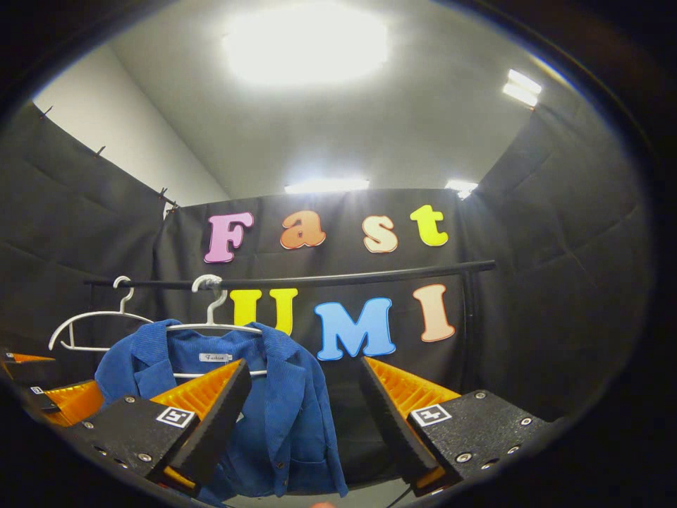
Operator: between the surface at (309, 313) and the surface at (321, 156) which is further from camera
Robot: That's the surface at (321, 156).
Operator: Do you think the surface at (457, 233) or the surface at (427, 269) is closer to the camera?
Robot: The surface at (427, 269) is closer to the camera.
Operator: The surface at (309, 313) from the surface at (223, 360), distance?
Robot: They're about 66.4 centimetres apart.
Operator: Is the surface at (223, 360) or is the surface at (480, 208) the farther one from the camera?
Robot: The surface at (480, 208), I'd say.
